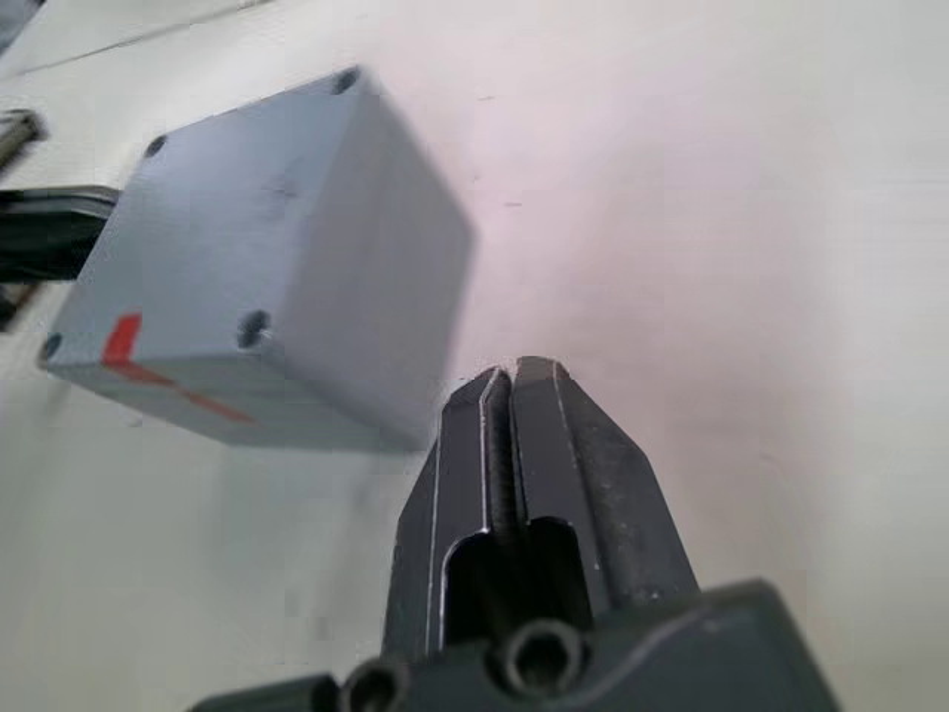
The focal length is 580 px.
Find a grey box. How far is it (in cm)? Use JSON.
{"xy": [264, 295], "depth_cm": 10.8}
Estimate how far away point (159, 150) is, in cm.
15.9
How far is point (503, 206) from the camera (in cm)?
16.6
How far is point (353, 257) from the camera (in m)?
0.123
